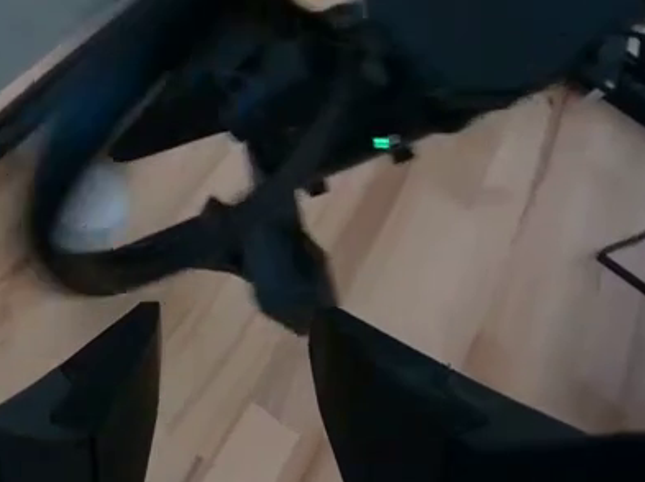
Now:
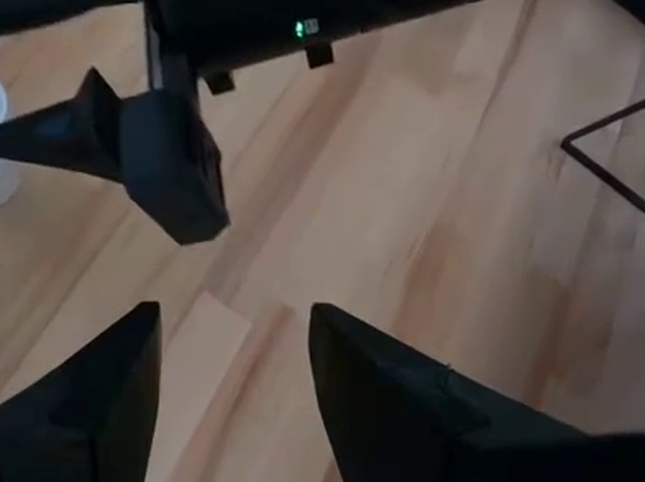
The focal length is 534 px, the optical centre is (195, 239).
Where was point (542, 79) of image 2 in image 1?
[572, 194]
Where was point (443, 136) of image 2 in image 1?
[480, 249]
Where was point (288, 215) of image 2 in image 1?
hidden
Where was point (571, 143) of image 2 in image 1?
[608, 256]
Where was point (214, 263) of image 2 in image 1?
[262, 370]
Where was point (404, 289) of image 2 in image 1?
hidden
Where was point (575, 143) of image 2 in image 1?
[611, 256]
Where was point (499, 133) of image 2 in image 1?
[534, 246]
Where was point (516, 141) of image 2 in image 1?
[551, 254]
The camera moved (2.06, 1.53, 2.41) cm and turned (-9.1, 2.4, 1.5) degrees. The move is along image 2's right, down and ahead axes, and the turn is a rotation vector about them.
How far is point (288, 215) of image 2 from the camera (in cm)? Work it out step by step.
Same point in image 1: hidden, so can't triangulate
Depth by eye ≈ 40.1 cm
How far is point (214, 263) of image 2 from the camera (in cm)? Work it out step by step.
Same point in image 1: (262, 370)
Lens distortion: small
Corrected for the turn = (262, 370) rotated by (9.1, -2.4, -1.5) degrees = (240, 281)
Shift in x = 240 − 214 = 26 px
Pixels from centre = 240 − 195 = 45 px
Depth = (focal length × move right − pixels from centre × move ahead) ÷ shift = (534 × 2.06 − 45 × 2.41) ÷ 26 = (1100.04 − 108.45) ÷ 26 = 991.59 ÷ 26 = 38.1 cm
